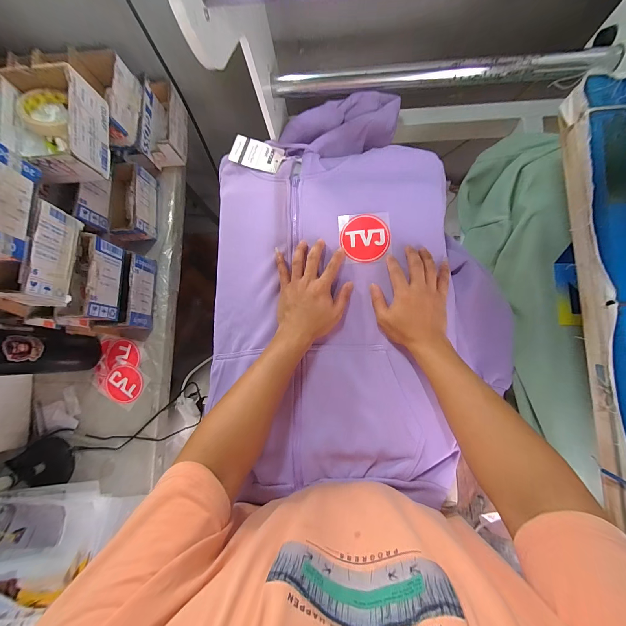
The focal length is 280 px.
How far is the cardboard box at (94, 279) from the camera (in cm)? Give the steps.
Edges: (97, 235), (69, 325)
True size ≈ 18.1 cm
Apparent size = √((97 − 69)² + (325 − 235)²) = 94 px
Distance from the camera = focal length × true size ÷ apparent size = 280 × 18.1 ÷ 94 = 53.9 cm
